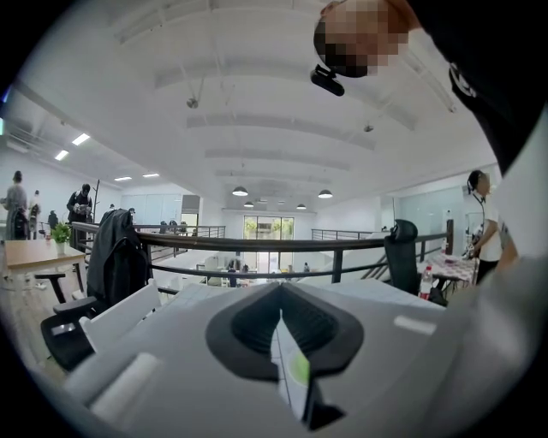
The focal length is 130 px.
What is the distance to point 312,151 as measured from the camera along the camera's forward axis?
371.3 centimetres

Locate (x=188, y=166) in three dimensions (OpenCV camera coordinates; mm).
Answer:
(-2568, -1534, 3205)

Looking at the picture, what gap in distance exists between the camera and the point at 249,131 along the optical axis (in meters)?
2.942

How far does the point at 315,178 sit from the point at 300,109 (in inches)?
119.17

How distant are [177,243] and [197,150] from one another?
12.943 ft

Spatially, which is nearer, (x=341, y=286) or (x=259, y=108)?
(x=341, y=286)

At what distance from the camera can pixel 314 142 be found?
129.54 inches

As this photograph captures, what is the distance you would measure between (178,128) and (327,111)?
3.573 m

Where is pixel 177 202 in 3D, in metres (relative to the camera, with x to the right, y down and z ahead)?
(-3.647, -0.607, 4.069)

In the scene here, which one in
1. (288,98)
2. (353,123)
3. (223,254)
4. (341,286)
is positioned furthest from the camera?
(223,254)

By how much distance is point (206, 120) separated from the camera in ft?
8.014

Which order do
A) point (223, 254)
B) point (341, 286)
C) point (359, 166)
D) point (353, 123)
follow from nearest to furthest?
point (341, 286) → point (353, 123) → point (359, 166) → point (223, 254)

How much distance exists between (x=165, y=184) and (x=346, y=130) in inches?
243.60

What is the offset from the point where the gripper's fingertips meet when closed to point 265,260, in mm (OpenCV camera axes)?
(-563, 1915, 5789)

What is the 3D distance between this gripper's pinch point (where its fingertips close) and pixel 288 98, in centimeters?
312.0

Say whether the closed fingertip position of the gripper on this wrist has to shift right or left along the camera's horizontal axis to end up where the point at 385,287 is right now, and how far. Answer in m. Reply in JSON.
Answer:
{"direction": "right", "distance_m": 0.651}

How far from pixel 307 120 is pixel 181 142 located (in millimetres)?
3260

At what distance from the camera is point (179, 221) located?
12.917 ft

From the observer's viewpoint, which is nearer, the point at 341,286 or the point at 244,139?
the point at 341,286

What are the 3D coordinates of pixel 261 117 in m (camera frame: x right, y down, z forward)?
(-0.355, -2.365, 2.557)

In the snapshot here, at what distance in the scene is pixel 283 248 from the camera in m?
0.791

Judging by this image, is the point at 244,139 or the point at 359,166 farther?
the point at 359,166

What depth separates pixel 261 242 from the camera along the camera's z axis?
30.47 inches

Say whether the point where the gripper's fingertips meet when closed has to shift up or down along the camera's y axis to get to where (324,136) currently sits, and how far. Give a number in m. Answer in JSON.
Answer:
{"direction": "up", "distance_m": 2.188}

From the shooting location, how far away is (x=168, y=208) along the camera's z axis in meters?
3.875

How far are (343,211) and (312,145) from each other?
2.879 meters

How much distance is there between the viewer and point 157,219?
11.844 ft
